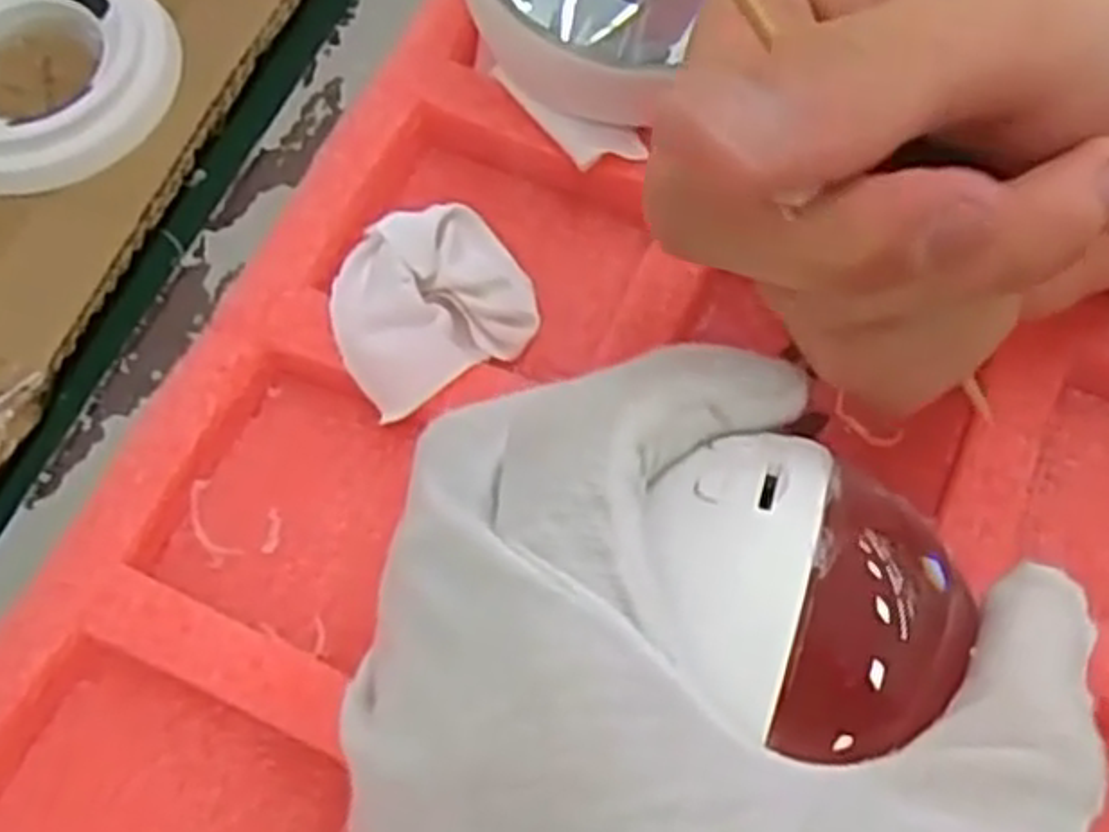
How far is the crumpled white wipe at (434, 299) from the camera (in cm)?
24.5
